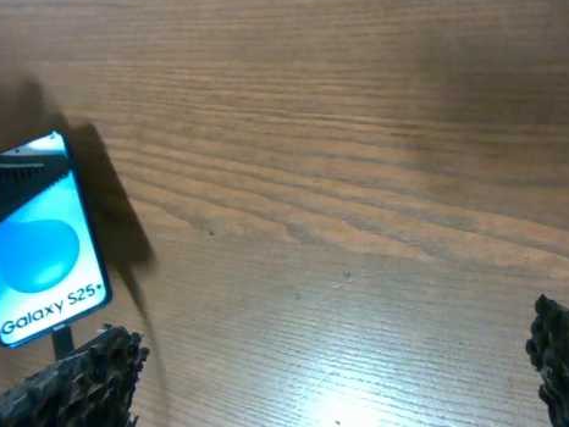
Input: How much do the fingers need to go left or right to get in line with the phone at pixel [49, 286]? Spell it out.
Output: left: seven inches
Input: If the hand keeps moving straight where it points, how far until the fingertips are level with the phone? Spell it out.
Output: six inches
